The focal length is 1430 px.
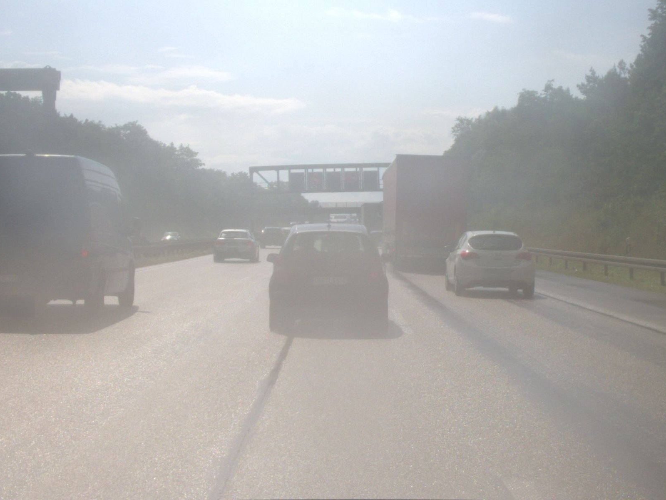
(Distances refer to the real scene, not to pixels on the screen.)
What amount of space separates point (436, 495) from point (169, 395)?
519cm

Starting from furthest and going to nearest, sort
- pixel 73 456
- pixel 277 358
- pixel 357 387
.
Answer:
pixel 277 358 → pixel 357 387 → pixel 73 456

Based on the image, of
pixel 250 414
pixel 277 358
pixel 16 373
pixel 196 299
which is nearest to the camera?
pixel 250 414

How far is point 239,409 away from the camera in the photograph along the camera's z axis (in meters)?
12.0

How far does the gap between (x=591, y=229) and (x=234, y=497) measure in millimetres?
64691

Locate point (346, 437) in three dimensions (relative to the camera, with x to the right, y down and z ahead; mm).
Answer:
(100, 1361, 10447)

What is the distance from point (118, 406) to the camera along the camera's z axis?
11.9 metres

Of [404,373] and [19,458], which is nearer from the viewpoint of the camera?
[19,458]

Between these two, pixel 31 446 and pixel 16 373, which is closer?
pixel 31 446

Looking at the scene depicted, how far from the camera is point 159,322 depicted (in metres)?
22.6

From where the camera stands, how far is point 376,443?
10.2m

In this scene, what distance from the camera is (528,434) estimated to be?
1046 cm

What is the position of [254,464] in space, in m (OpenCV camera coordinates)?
(-0.50, 1.36, 9.12)

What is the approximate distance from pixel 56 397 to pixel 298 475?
4.29 m

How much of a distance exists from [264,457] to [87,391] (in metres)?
4.20

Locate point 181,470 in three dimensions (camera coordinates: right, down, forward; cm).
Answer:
(-96, 139, 907)

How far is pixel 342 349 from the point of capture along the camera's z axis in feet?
58.7

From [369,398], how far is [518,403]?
1335mm

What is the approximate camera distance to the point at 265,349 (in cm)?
1788

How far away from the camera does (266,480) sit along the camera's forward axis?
28.2ft

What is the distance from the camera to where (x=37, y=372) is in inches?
584

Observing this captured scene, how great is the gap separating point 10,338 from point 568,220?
208ft

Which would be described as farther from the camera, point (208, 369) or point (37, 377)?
point (208, 369)
